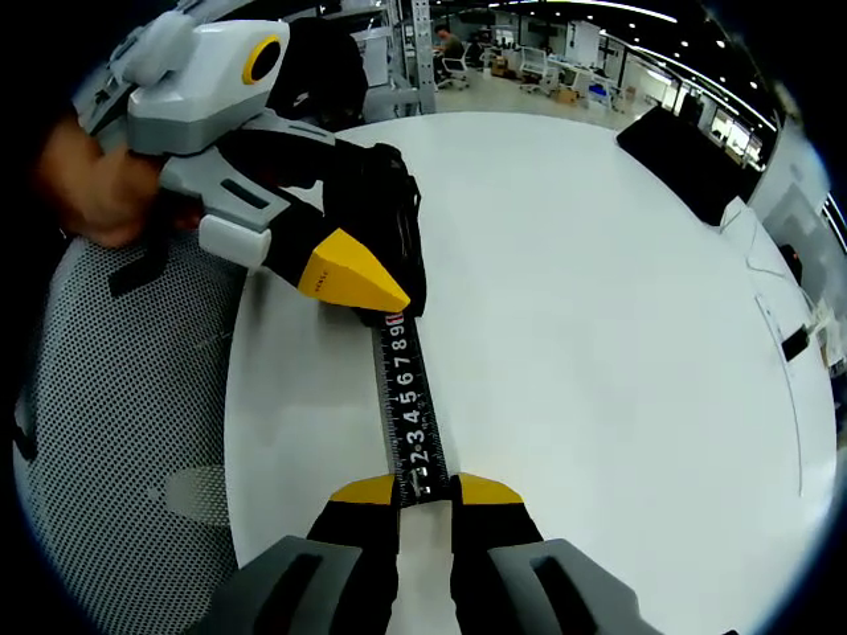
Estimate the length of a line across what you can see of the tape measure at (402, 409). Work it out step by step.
Actual span ≈ 2.2 cm
Edge pixels: (383, 414), (431, 403)
Span in the image = √((431 - 383)² + (414 - 403)²) = 49 px
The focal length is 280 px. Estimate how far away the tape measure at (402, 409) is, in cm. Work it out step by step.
Distance from the camera = focal length × actual span / span in the image = 280 × 2.2 / 49 = 12.6 cm
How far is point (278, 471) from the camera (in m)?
0.129
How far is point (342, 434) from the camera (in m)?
0.139
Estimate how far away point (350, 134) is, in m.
0.345
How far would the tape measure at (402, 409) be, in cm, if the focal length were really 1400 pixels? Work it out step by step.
Distance from the camera = focal length × actual span / span in the image = 1400 × 2.2 / 49 = 62.9 cm
